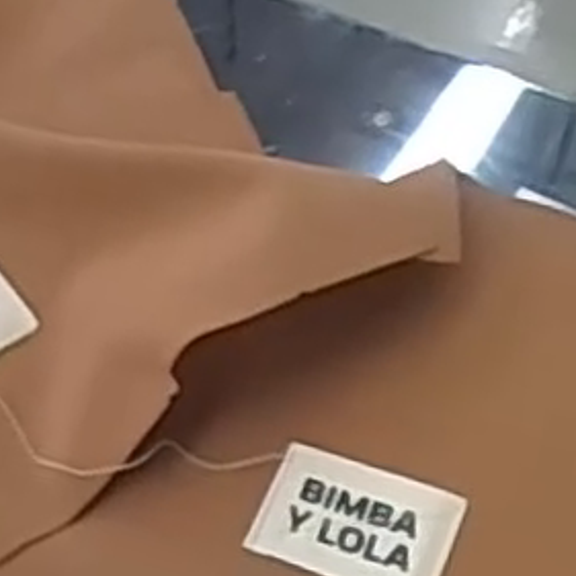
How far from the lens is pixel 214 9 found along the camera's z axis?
56.5 cm

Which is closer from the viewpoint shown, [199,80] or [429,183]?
[429,183]

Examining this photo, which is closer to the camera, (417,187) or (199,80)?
(417,187)

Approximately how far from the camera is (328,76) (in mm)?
543

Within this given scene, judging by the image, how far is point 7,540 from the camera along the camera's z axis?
411 millimetres

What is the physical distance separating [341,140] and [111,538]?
0.609 ft

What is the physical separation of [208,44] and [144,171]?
0.09 metres

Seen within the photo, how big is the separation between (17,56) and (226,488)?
0.690 feet

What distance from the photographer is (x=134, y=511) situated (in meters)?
0.42

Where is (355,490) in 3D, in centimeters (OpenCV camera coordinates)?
(2.1, 6.3, 42.6)

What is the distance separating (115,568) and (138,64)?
217 mm

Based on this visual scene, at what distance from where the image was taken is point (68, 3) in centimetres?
56.1

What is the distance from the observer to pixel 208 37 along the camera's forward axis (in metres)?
0.55

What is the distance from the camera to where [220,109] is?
52.8 cm

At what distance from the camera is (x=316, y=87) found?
0.54 m

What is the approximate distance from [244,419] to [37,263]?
0.301 ft

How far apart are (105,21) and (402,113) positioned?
0.13 metres

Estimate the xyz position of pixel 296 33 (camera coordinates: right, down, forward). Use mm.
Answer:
(3, -102, 559)

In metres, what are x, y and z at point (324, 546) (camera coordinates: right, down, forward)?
(0.011, 0.078, 0.415)

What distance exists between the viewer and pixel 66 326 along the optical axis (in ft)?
1.49
